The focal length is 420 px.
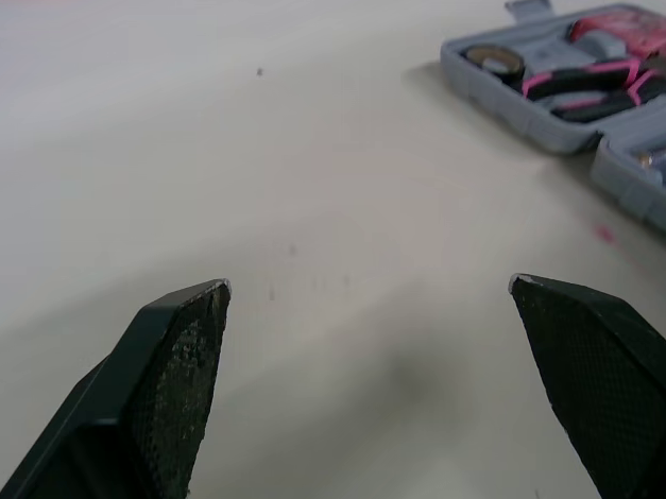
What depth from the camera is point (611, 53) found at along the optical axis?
284 millimetres

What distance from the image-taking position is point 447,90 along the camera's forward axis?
255 millimetres

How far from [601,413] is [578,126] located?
180 millimetres

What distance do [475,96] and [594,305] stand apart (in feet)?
0.68

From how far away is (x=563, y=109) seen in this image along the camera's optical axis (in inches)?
8.69

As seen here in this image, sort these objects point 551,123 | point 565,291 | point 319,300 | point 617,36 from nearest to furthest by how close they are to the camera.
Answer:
point 565,291 → point 319,300 → point 551,123 → point 617,36

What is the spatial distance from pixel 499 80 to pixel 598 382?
0.748 ft

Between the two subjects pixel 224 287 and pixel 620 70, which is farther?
pixel 620 70

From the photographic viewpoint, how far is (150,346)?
0.06 metres

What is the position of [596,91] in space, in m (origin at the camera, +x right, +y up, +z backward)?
(0.161, 0.096, -0.253)

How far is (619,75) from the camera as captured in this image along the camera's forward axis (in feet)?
0.83

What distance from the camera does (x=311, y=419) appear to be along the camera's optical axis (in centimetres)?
12.4

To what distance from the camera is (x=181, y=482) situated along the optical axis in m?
0.07

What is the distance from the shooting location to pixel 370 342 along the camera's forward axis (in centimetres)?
14.5

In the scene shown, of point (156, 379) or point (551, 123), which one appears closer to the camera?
point (156, 379)

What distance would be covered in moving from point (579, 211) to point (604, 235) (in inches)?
0.61

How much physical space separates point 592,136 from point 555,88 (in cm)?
5.3

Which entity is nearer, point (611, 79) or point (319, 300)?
point (319, 300)

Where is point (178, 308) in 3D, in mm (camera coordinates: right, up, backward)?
(-27, -10, -73)

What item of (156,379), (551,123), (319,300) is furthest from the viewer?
(551,123)

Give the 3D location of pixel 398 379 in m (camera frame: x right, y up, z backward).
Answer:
(0.022, -0.042, -0.136)

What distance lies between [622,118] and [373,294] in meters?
0.17

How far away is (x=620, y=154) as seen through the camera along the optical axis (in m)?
0.20
